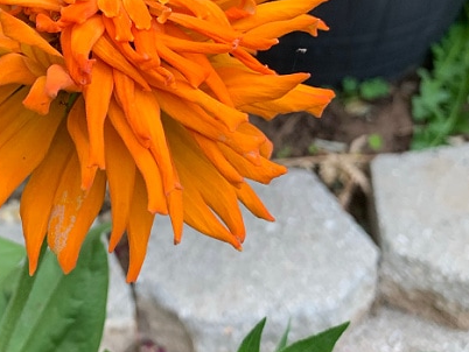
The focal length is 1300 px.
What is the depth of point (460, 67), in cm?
129.3
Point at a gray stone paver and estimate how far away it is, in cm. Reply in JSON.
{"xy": [259, 275], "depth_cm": 104.5}
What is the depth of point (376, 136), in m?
1.246
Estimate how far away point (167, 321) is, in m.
1.044
